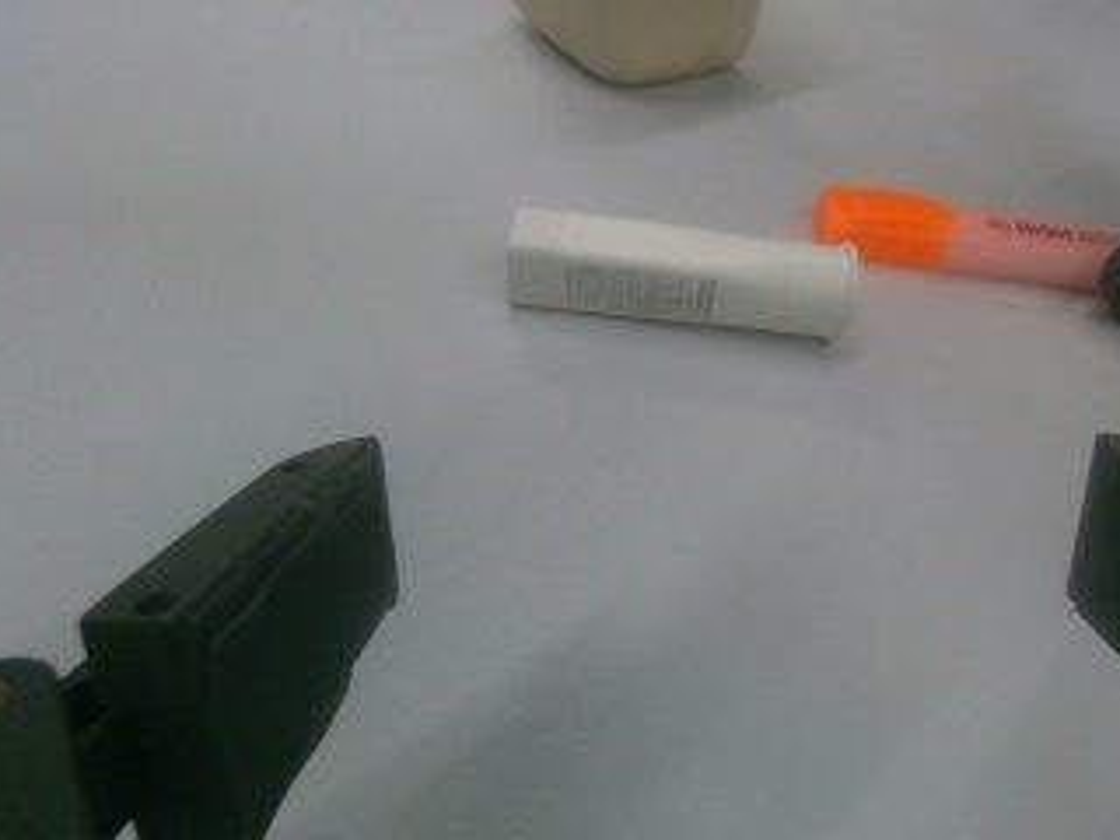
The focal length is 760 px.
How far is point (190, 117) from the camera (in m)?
0.233
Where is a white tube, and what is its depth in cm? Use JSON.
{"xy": [593, 264], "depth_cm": 18.9}
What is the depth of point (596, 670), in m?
0.139
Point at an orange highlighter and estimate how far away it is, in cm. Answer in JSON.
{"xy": [908, 229], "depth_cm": 23.5}
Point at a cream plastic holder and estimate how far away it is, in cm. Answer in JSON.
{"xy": [645, 43], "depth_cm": 27.5}
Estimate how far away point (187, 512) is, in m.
0.145
